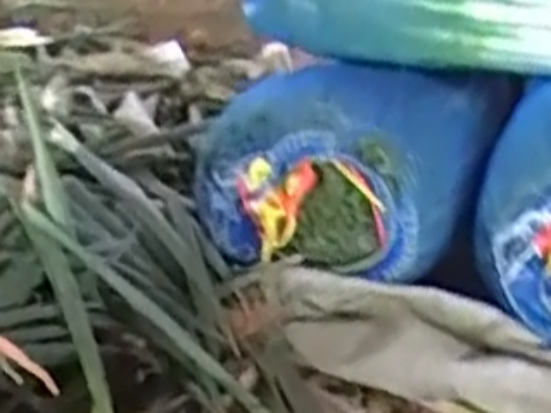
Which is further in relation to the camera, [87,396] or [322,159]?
[322,159]

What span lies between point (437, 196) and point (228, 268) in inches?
11.45

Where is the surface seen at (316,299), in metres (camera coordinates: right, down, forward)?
(0.052, 0.118, 1.396)

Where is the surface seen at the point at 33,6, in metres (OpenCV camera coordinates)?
(-0.616, -0.509, 2.859)

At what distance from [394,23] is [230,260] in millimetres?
453

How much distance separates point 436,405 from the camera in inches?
49.57

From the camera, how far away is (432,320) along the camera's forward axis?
134.9 cm

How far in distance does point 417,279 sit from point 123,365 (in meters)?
0.406

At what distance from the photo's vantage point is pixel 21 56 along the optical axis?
218.8 cm

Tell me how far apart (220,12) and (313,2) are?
3.608 feet

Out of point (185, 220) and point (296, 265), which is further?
point (185, 220)

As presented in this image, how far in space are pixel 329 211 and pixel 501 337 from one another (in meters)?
0.257

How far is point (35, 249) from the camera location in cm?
111.0

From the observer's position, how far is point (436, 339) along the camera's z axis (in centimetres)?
127.5

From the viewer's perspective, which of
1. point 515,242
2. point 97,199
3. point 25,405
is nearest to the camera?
point 25,405

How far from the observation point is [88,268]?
1190mm

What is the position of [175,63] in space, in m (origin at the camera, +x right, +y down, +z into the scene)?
(-0.202, -0.288, 2.258)

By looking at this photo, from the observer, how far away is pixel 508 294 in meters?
1.294

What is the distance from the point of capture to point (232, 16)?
2.732 meters

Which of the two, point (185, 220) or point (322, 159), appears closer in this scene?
point (322, 159)

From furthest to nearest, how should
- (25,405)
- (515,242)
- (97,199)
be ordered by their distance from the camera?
(97,199), (515,242), (25,405)

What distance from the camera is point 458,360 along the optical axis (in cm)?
126.5

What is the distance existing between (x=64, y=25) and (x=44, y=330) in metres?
1.653
